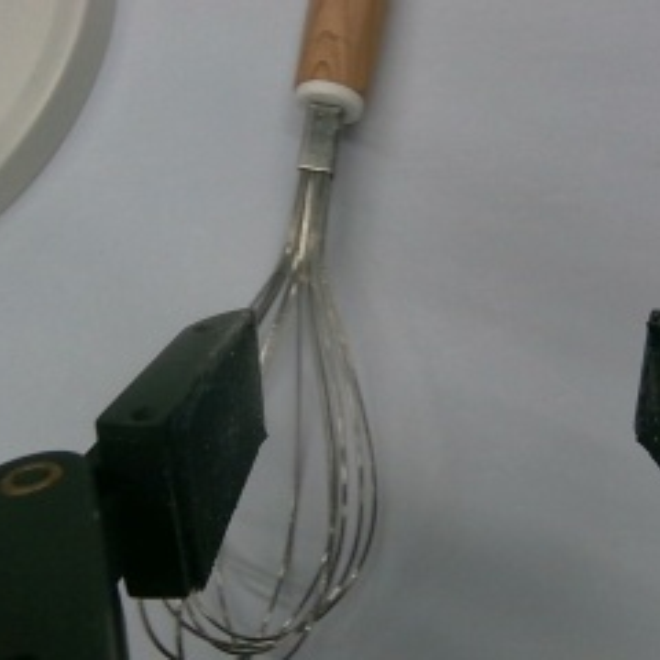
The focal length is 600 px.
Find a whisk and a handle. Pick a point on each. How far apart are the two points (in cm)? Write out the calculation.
Whisk: at (257, 609), depth ≈ 16.6 cm
Handle: at (342, 34), depth ≈ 16.8 cm
Difference across the image ≈ 16.3 cm
Depth difference = 16.8 − 16.6 = 0.2 cm
Distance = √(difference across the image² + depth difference²) = √(16.3² + 0.2²) = 16.3 cm
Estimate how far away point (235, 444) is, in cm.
8.9
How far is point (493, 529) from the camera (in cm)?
16.3
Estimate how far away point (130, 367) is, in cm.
18.2
